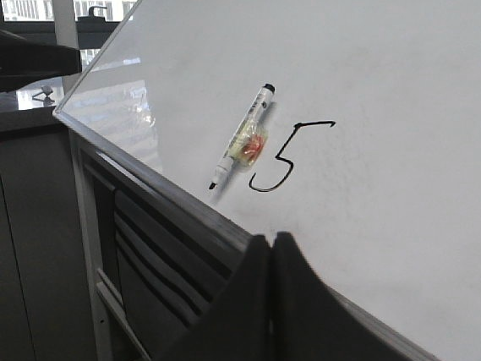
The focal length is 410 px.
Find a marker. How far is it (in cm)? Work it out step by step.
Position in the image: (245, 146)
Edge pixels: (234, 133), (262, 149)
Size in the image = √((262 − 234)² + (149 − 133)²) = 32 px
Physical size ≈ 3.5 cm
Depth = focal length × physical size ÷ size in the image = 410 × 3.5 ÷ 32 = 44.8 cm
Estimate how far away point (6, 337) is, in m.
1.048
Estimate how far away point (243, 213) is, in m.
0.421
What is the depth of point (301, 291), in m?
0.082
